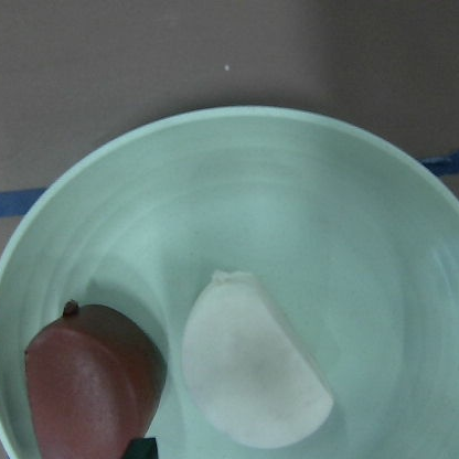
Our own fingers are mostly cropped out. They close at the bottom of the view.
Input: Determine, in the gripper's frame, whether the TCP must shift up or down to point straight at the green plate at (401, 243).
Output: You'd move up.
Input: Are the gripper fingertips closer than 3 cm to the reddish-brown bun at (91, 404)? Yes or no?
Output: No
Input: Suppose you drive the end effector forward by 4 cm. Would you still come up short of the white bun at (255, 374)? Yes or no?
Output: No
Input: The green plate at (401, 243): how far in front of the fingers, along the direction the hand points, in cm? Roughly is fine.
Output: 5 cm or so.
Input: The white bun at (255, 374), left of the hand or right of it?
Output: Left for the white bun at (255, 374).
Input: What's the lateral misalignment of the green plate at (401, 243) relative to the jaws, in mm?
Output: Just about 38 mm to the right.
